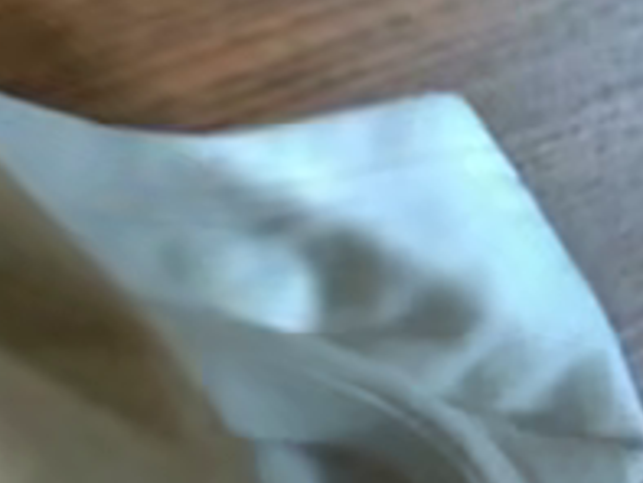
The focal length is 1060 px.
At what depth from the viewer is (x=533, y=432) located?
6.44 inches

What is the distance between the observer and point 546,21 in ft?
0.63

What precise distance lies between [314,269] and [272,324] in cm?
1.1

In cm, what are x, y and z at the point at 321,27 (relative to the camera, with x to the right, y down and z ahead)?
(-0.1, -3.5, 17.8)

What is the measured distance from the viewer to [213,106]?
17.1 cm

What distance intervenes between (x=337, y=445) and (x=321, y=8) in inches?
2.84

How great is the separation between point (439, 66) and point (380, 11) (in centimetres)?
1.4

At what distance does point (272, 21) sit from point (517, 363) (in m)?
0.07

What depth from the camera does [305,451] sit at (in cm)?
15.8

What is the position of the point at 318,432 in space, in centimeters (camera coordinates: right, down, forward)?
(-0.1, 2.8, 15.7)

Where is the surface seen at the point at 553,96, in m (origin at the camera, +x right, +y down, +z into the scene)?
(0.040, -0.025, 0.192)

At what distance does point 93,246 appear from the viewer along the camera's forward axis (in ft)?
0.52

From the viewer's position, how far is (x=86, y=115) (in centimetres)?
16.4

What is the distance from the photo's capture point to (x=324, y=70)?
178 millimetres

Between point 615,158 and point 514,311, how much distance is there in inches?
1.75

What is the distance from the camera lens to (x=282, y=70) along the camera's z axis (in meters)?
0.18

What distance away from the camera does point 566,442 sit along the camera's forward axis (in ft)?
0.54
